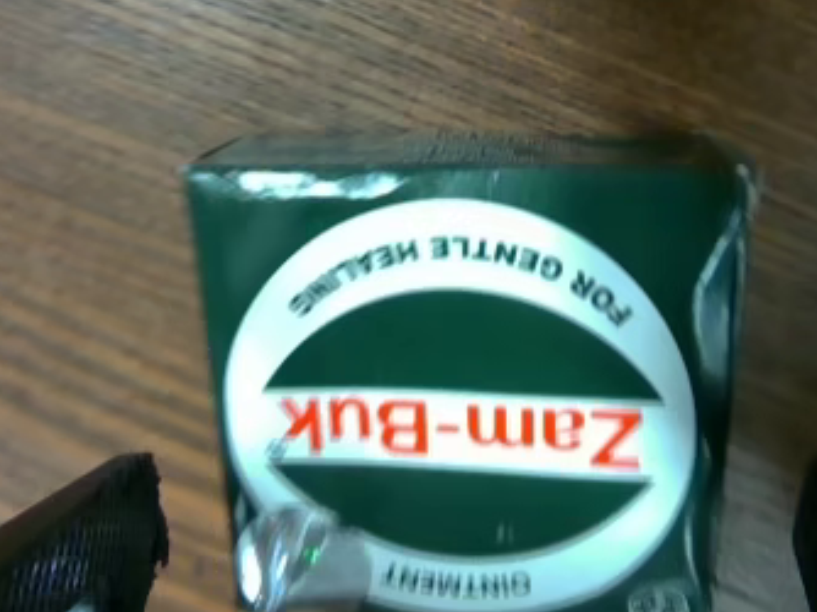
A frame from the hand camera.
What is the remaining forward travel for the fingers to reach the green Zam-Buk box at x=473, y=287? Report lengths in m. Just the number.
0.005
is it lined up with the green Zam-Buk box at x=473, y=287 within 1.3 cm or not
no
